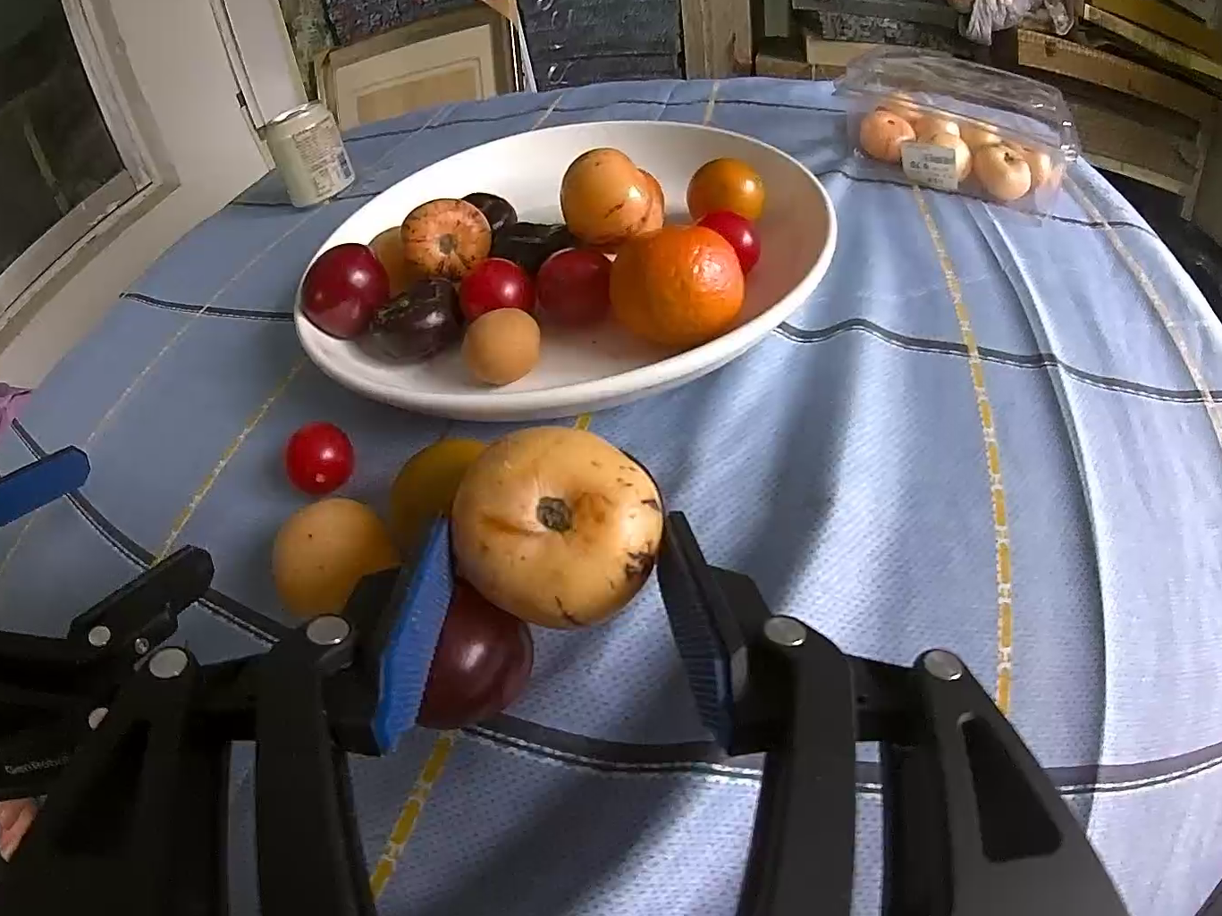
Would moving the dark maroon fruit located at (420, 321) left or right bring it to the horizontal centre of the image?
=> right
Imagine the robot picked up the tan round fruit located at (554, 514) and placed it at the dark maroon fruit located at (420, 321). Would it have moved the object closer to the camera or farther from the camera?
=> farther
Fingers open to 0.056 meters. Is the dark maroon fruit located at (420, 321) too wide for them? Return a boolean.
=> false
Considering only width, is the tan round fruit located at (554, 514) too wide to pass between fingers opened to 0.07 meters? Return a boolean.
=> false
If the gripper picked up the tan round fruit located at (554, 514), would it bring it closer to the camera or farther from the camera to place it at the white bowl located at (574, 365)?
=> farther
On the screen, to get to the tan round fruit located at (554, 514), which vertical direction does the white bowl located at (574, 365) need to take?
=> down
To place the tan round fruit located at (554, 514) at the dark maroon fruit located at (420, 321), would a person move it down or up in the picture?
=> up
